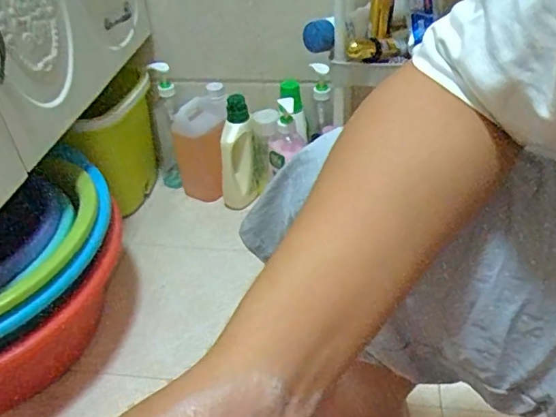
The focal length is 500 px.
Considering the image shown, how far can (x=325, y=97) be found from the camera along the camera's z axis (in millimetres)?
1015

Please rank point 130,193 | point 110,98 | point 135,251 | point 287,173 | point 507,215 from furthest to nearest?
point 130,193 → point 135,251 → point 110,98 → point 287,173 → point 507,215

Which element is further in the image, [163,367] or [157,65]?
[157,65]

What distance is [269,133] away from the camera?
1.012 metres

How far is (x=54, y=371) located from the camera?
0.775 meters

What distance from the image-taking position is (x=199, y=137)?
103.0 cm

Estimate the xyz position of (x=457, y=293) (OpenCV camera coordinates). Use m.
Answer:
(0.121, 0.057, 0.337)

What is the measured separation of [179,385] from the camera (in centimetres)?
20.7

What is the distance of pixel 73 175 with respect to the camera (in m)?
0.783

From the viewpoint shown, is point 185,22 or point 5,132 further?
point 185,22

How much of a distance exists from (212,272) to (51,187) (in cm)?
35.3

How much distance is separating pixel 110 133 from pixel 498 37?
0.813 m

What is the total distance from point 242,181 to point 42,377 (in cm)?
52.9

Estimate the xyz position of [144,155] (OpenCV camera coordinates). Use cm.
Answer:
(-29.1, -11.6, 109.2)

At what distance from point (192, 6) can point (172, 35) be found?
86mm

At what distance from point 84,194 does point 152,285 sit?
224mm

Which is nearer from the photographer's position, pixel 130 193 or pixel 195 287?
pixel 195 287

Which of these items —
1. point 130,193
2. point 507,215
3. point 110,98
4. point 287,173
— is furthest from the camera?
point 130,193

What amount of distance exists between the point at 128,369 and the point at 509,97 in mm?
723

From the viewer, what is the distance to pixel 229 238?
3.430 feet

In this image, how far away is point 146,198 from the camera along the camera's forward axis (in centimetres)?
113.7

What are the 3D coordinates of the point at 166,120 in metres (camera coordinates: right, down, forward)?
(-0.244, -0.194, 1.101)

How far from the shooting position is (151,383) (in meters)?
0.800
